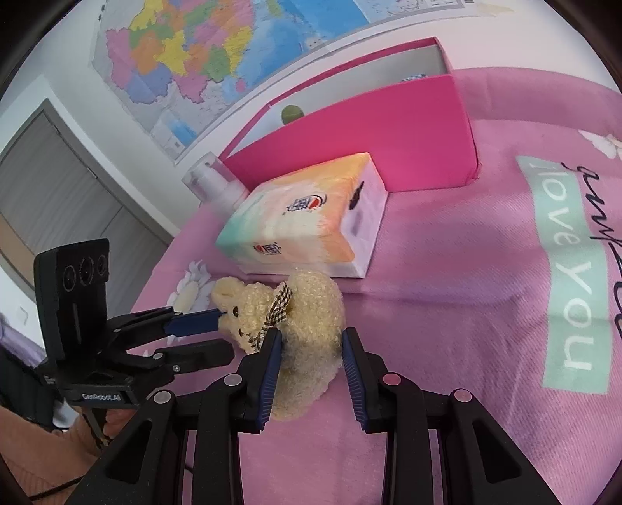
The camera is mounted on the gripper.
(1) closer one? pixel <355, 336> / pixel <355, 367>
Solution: pixel <355, 367>
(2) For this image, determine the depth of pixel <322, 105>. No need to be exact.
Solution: around 293 millimeters
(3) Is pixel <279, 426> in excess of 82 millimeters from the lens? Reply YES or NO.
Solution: YES
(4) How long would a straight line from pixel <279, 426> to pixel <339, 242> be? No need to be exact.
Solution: around 116 millimeters
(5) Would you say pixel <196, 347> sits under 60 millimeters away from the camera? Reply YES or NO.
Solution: NO
